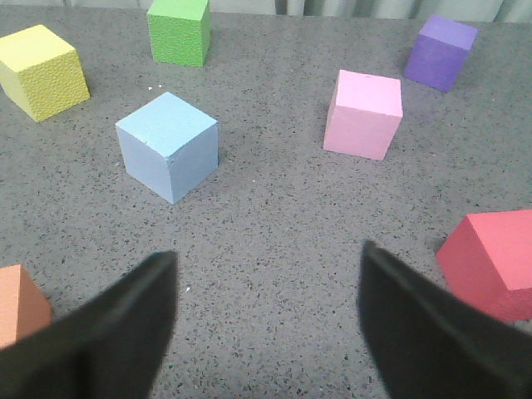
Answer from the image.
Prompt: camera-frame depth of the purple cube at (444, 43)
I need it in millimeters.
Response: 473mm

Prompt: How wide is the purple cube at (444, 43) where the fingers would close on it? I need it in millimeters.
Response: 58mm

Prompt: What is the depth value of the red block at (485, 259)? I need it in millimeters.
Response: 287mm

